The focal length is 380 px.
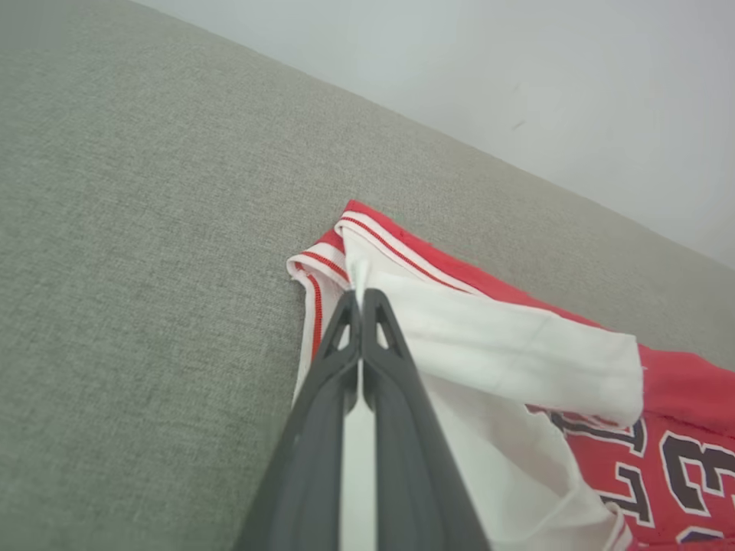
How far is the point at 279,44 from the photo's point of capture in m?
0.47

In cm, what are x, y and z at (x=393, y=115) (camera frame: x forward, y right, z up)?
(34.7, 2.5, 14.8)

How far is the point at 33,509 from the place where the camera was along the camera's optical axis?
97 millimetres

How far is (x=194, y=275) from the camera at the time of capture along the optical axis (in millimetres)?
155

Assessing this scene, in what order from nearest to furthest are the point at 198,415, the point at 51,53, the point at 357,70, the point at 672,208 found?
the point at 198,415 → the point at 51,53 → the point at 357,70 → the point at 672,208

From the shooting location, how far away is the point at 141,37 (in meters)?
0.27

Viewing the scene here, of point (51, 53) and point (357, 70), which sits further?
point (357, 70)

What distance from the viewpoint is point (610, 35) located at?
45.0cm

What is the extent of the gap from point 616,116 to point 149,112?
57.7 cm

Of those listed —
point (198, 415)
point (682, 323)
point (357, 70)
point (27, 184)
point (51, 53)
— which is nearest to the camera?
point (198, 415)

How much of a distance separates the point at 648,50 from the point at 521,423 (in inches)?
21.12

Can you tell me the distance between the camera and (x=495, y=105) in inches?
20.27

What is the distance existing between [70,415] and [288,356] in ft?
0.25

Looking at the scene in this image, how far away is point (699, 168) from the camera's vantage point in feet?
1.84

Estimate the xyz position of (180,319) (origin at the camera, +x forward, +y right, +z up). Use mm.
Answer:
(142, -74, -17)

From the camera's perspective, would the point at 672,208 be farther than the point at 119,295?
Yes

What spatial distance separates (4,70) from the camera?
19.1 centimetres

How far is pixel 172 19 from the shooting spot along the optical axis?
311mm

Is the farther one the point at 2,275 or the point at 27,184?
the point at 27,184

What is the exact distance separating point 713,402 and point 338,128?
0.992 feet

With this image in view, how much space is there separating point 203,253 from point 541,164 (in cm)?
55.4

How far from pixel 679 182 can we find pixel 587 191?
0.14 m

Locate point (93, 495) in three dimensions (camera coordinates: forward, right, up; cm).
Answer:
(10.4, -8.4, -6.7)
